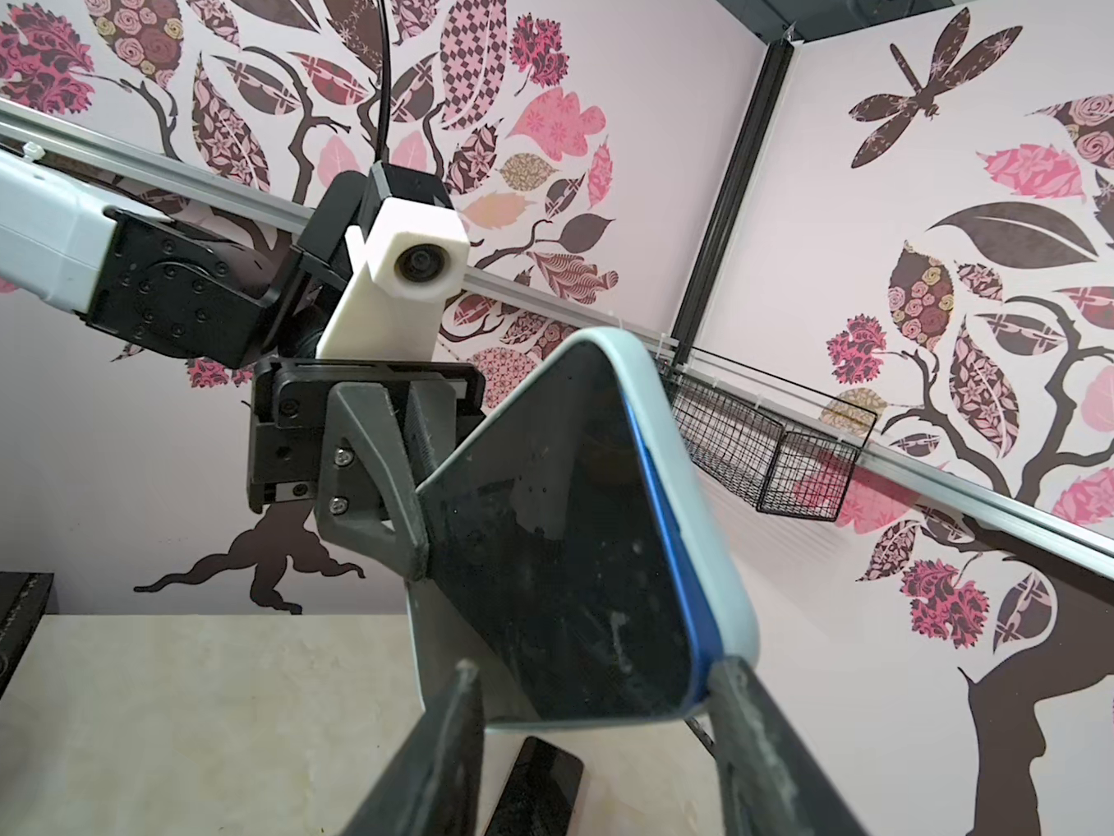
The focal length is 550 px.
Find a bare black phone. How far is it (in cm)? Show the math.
Location: (534, 806)
Opposite edges: (498, 800), (571, 831)
Size in pixels = √((571 - 498)² + (831 - 800)²) = 79 px
Physical size ≈ 7.5 cm
Distance = focal length · physical size / size in pixels = 550 · 7.5 / 79 = 52.2 cm
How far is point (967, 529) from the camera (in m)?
0.584
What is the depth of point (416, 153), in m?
0.690
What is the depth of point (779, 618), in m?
0.738
